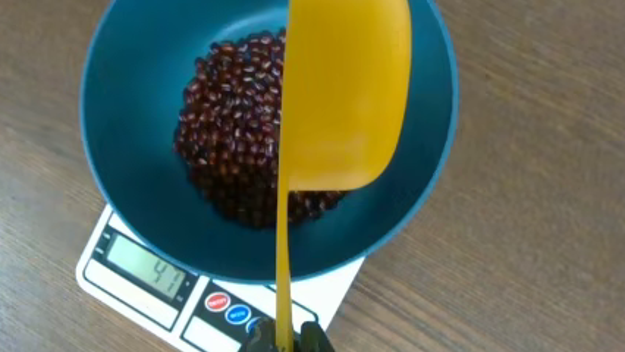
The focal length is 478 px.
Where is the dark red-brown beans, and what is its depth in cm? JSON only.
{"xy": [225, 126], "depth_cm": 27.0}
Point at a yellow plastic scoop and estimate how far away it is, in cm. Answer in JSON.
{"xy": [341, 68], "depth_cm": 11.3}
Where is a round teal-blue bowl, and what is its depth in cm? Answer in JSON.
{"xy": [122, 81], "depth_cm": 24.1}
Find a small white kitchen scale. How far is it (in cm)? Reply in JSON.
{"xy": [154, 279], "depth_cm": 29.2}
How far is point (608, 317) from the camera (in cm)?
28.2
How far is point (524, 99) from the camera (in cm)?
30.2
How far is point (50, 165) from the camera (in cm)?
32.5
